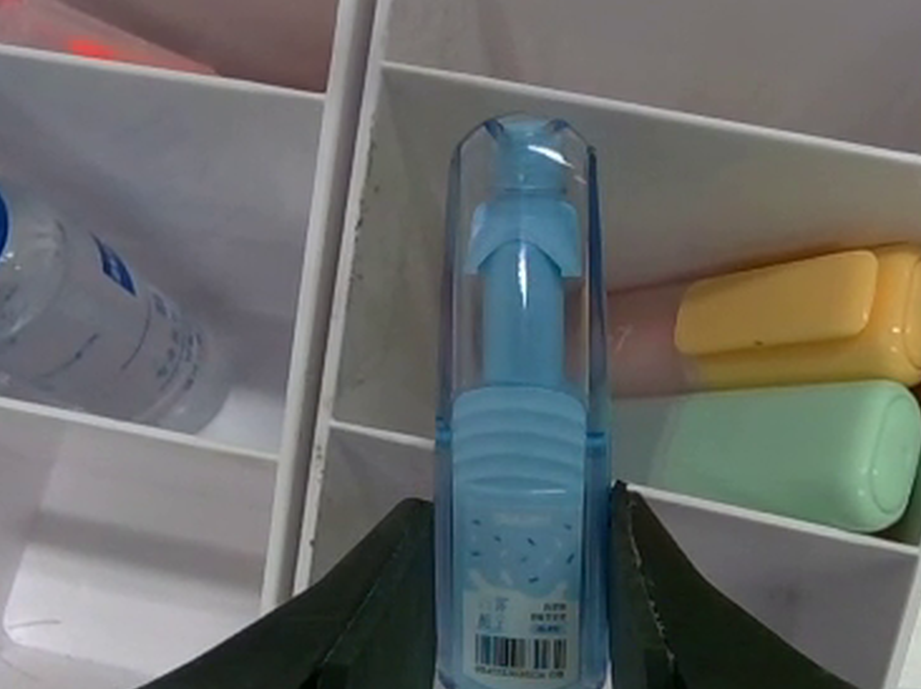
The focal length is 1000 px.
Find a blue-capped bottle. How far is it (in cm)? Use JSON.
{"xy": [524, 421], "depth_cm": 13.4}
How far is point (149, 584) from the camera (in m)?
0.24
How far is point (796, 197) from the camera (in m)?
0.15
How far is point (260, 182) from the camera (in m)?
0.17
